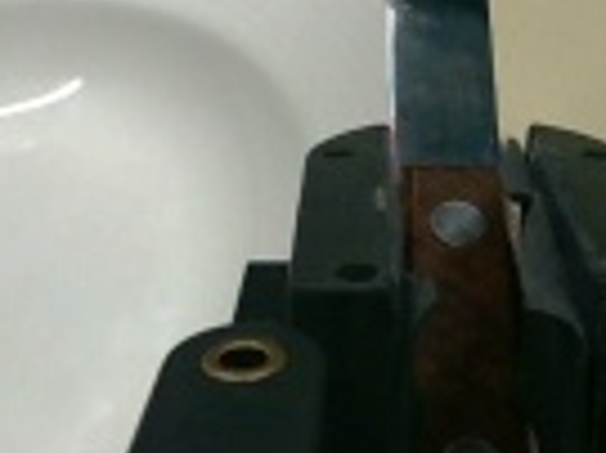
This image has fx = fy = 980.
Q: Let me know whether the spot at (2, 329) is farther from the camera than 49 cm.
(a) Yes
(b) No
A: b
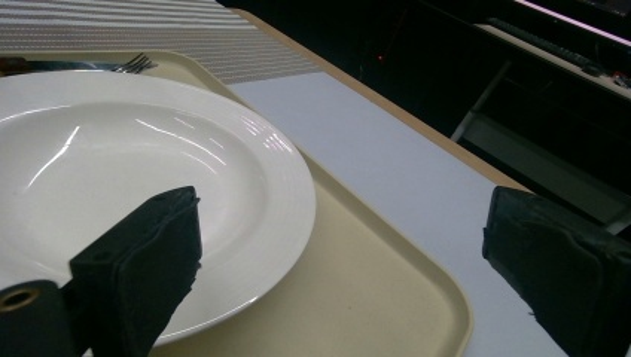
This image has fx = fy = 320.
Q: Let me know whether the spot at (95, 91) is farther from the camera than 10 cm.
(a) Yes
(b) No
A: a
